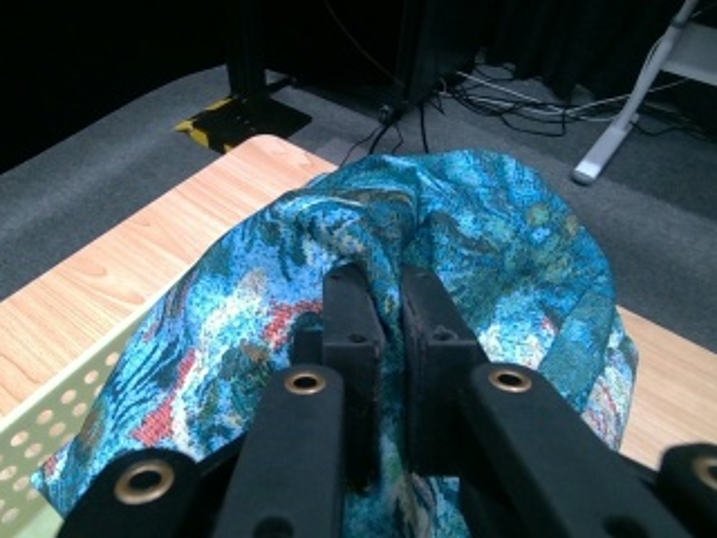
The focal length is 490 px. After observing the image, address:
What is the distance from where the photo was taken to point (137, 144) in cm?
152.3

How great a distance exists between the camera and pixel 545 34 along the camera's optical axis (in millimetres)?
1937

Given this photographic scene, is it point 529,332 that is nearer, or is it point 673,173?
point 529,332

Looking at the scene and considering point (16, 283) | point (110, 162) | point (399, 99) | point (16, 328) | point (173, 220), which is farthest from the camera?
point (399, 99)

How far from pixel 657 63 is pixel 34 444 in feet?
6.226

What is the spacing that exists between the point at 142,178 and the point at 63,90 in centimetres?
30.7

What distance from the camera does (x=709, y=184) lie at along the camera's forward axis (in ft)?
5.433

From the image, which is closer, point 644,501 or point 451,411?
point 644,501

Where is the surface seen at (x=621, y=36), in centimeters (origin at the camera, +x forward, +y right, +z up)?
(180.8, 95.1, 84.0)

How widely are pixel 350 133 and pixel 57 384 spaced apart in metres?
1.567

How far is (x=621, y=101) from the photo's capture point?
1888 millimetres

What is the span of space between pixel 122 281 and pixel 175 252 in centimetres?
5.2

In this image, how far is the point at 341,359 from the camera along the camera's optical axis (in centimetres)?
7.7

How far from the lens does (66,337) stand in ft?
1.185

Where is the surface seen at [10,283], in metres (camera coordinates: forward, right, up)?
(1.147, -0.859, -0.036)

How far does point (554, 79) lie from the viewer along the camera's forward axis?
1975 mm

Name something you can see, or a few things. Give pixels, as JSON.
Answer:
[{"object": "cloth", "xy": [485, 236]}]

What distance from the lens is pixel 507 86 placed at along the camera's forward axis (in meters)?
1.992
